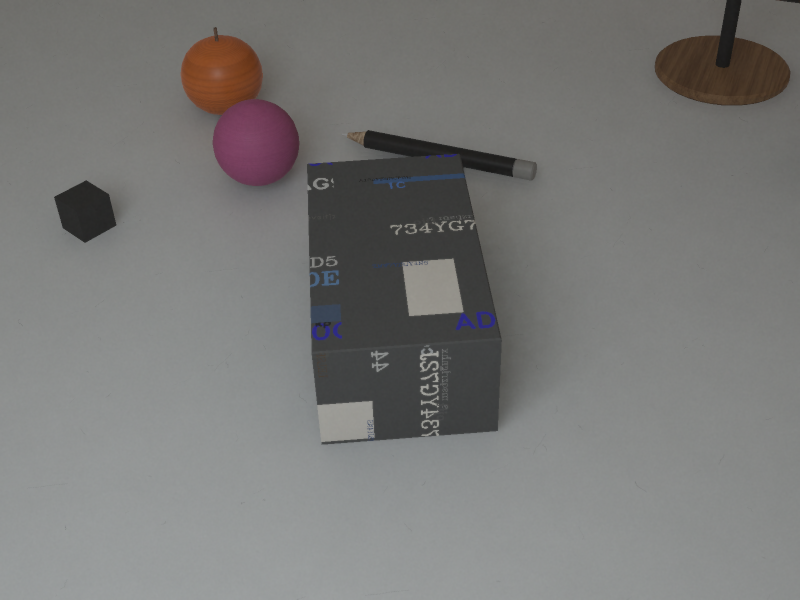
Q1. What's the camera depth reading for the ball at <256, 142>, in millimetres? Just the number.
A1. 702

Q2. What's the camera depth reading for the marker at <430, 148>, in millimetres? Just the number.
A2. 751

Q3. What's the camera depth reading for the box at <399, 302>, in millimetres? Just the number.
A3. 543

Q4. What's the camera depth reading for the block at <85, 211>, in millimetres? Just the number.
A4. 687

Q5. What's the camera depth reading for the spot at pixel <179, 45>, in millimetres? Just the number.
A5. 905

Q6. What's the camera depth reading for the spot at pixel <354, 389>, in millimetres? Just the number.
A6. 534

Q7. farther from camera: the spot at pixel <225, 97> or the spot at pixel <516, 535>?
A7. spot at pixel <225, 97>

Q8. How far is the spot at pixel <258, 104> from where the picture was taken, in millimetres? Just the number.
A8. 713

